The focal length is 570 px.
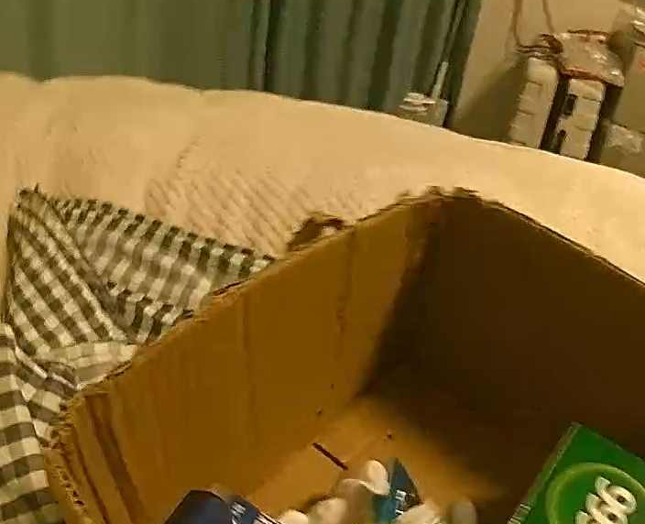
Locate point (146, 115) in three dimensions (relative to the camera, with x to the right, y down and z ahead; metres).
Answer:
(-0.215, -0.174, 0.635)

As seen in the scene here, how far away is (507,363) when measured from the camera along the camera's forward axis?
336 millimetres

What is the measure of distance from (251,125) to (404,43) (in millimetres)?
1760

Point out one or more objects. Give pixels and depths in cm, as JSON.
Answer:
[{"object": "checked cloth", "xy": [54, 297], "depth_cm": 39.6}, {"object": "cardboard box", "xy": [265, 352], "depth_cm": 26.6}]

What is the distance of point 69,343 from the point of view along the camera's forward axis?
0.371 metres

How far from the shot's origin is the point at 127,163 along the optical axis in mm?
545

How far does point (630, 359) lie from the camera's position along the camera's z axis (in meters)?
0.275

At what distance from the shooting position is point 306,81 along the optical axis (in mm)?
2406

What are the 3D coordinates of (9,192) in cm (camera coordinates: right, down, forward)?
(-31.5, -7.6, 49.8)

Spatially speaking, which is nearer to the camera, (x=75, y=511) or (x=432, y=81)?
(x=75, y=511)

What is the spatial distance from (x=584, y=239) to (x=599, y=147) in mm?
1466

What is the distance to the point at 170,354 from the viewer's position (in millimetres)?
214

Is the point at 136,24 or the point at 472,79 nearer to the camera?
the point at 136,24

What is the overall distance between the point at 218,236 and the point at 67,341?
0.496 feet

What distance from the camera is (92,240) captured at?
0.451 metres

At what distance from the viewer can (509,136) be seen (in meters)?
1.788

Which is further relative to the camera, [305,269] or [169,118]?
[169,118]

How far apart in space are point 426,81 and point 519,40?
421 millimetres
